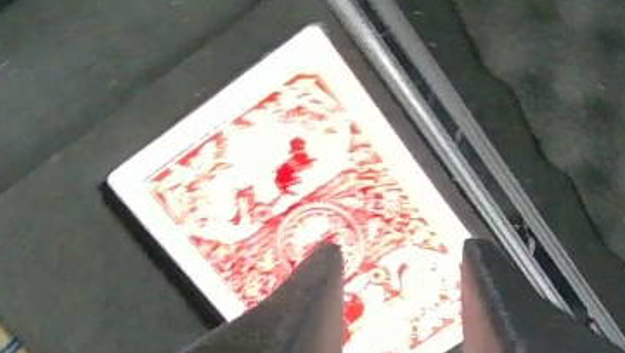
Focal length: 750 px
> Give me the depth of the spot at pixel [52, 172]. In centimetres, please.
20.1
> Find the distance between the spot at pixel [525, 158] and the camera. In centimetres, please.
20.7
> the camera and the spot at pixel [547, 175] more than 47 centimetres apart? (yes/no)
No.
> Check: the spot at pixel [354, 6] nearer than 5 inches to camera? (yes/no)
No.
